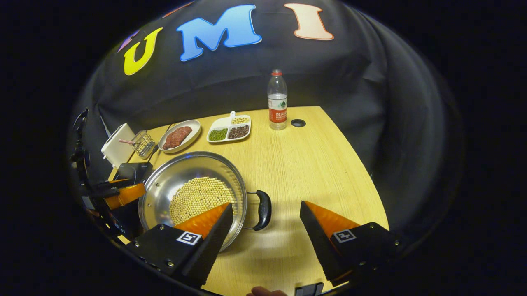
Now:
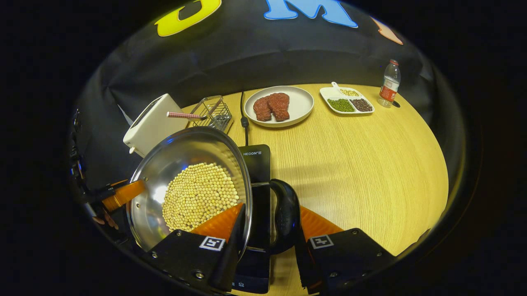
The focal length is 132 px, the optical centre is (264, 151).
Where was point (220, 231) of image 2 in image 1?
on the gripper
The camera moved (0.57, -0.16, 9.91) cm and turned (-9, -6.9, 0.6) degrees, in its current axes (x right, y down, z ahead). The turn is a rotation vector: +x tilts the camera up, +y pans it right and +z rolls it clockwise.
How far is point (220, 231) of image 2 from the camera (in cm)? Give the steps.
Match in image 1: it moves with the camera, so can't triangulate
Depth by eye ≈ 8.0 cm
